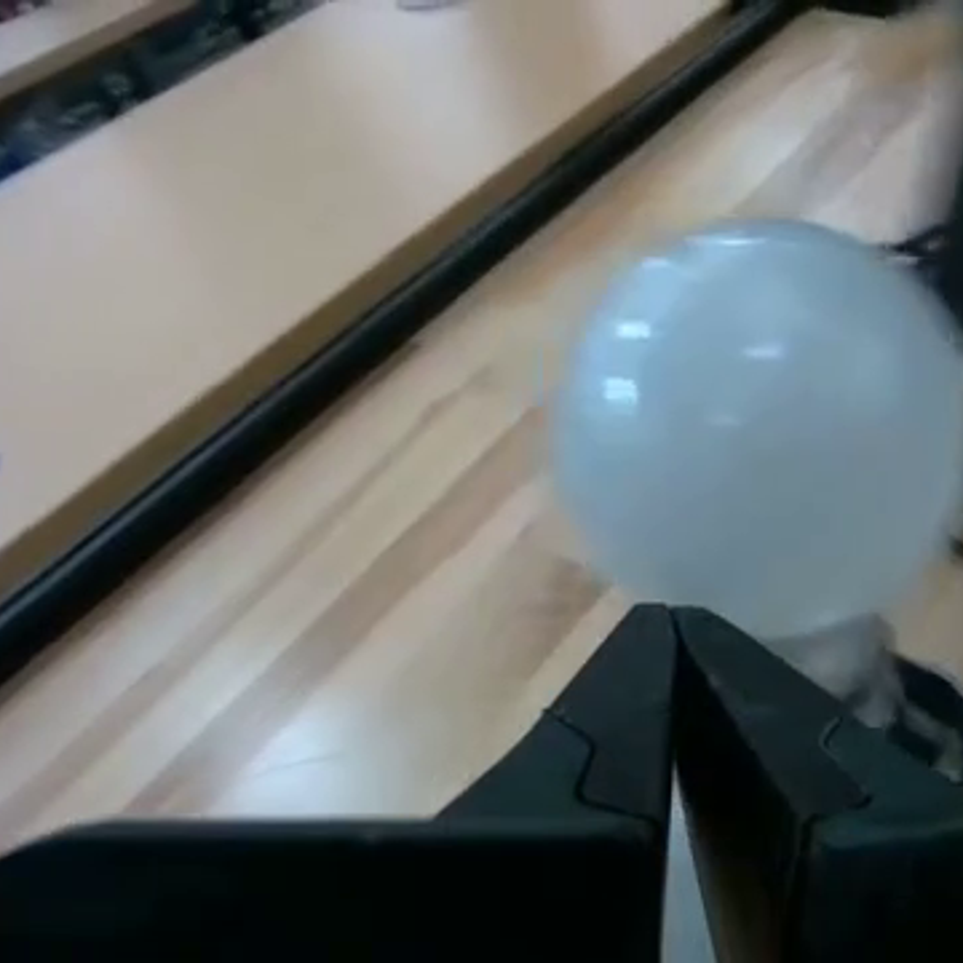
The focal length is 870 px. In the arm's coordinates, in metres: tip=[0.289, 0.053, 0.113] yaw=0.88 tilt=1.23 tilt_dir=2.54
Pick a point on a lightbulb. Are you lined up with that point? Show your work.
Lightbulb: at (766, 434)
Where the gripper would land if lowered vertically: below the picture
Offset right in the picture ≈ 0.016 m
Offset up in the picture ≈ 0.016 m
Picture right, in the arm's axes = (cos(yaw), sin(yaw)) = (cos(0.88), sin(0.88)) = (0.637, 0.771)
Picture up, in the arm's axes = (-sin(yaw), cos(yaw)) = (-0.771, 0.637)
Move = offset right × picture right + offset up × picture up = 0.016 × (0.637, 0.771) + 0.016 × (-0.771, 0.637) = (-0.002, 0.023) m
Target = tip + move = (0.289, 0.053) + (-0.002, 0.023) = (0.287, 0.076) m
Distance to move = √((-0.002)² + 0.023²) = 0.023 m
Lined up (within 0.02 m)? 0.023 ≥ 0.02, so no
